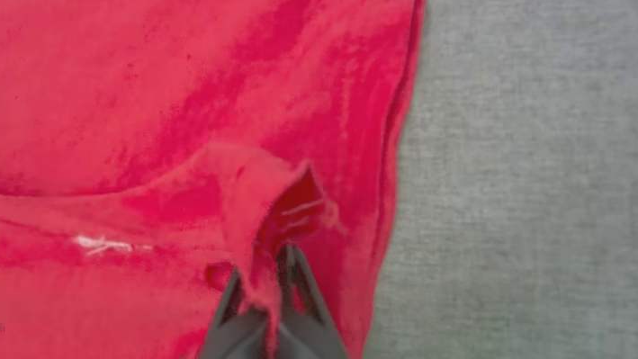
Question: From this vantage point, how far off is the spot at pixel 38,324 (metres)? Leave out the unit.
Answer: 0.133

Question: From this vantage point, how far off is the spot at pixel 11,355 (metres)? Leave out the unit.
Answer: 0.134

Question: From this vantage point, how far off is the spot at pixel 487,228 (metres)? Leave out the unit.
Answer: 0.126

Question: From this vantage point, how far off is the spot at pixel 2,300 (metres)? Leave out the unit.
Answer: 0.137

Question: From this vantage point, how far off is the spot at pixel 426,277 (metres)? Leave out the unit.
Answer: 0.124

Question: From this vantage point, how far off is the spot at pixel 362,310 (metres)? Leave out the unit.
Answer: 0.123

